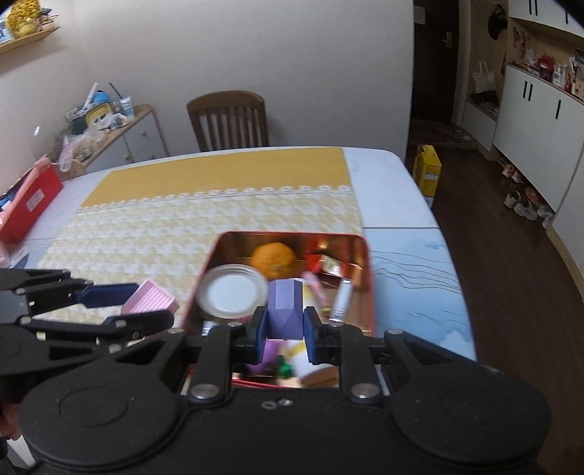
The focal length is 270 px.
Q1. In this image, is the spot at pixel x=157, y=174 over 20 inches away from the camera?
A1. Yep.

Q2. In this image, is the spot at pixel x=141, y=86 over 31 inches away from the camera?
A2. Yep.

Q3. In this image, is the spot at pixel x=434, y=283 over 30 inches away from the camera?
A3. Nope.

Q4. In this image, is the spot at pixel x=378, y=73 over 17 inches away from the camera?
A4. Yep.

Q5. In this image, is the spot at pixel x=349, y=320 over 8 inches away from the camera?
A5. Yep.

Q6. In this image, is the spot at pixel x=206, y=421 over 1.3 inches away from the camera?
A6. Yep.

